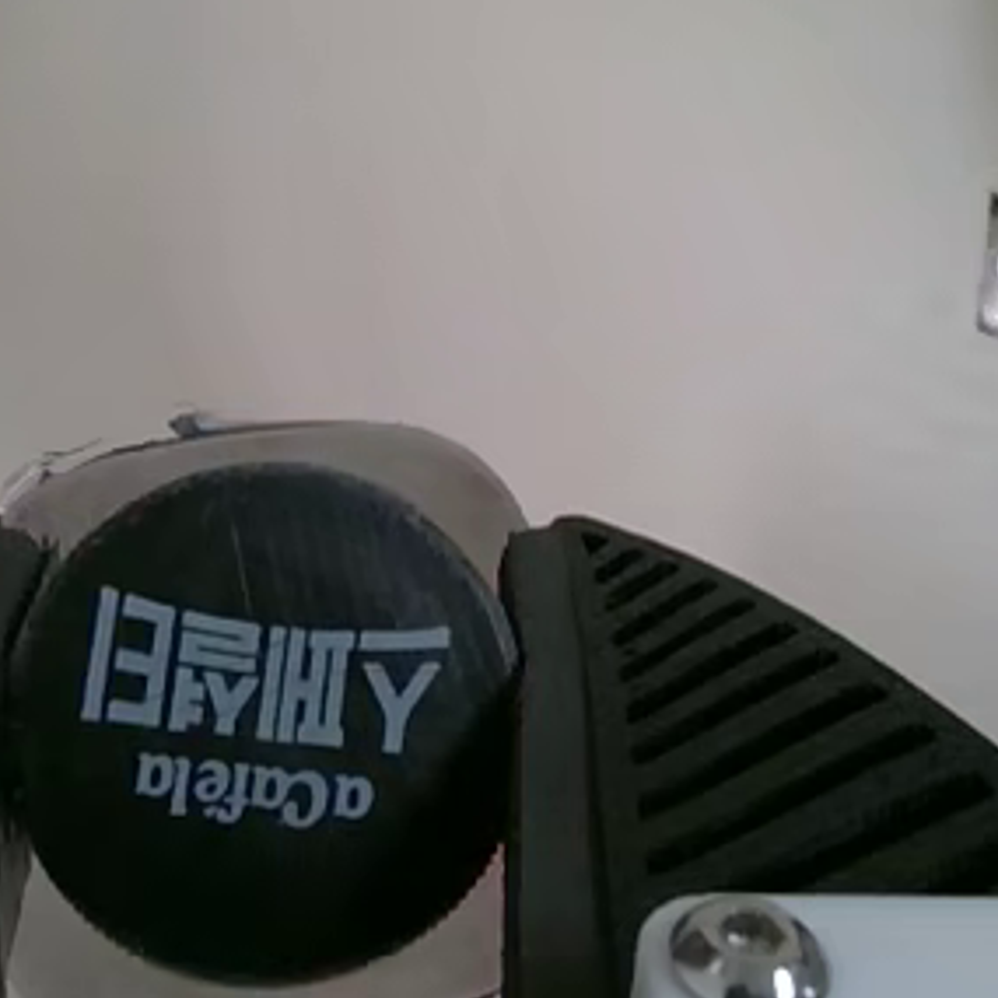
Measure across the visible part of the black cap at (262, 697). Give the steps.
Real size: about 3.9 cm
Opposite edges: (262, 467), (262, 982)
Size in the image = 982 - 467 = 515 px
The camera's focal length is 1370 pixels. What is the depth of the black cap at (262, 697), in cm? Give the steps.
Distance from the camera = focal length * real size / size in the image = 1370 * 3.9 / 515 = 10.4 cm
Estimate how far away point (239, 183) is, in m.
0.340
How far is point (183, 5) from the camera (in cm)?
35.5
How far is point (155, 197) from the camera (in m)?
0.339
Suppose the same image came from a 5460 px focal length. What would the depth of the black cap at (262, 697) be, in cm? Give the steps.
Distance from the camera = focal length * real size / size in the image = 5460 * 3.9 / 515 = 41.3 cm
